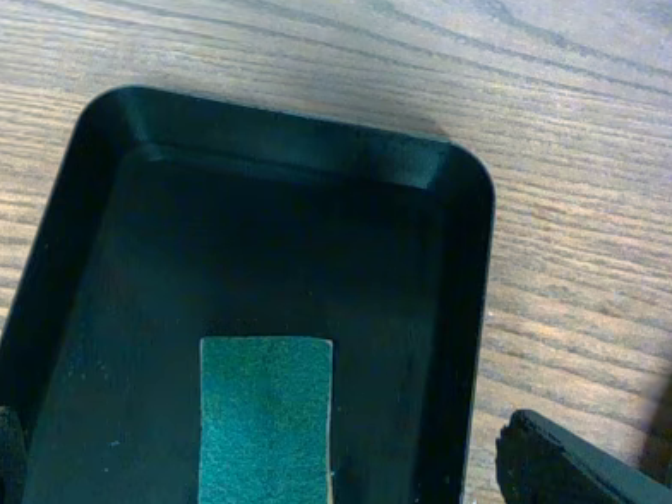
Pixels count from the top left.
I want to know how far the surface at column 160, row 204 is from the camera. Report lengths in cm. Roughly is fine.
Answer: 27 cm
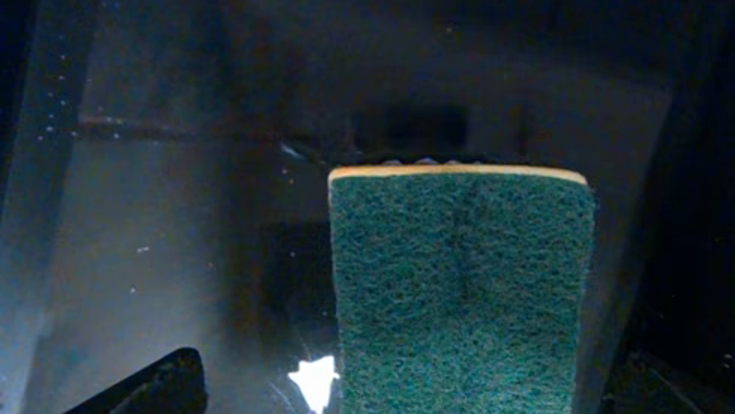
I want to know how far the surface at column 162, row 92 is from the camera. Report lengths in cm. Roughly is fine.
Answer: 13 cm
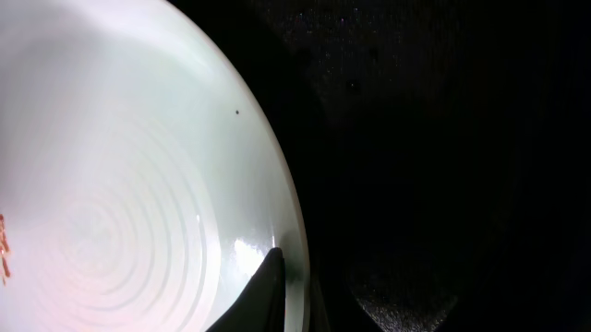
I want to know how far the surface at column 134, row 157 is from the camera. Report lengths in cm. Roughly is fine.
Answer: 11 cm
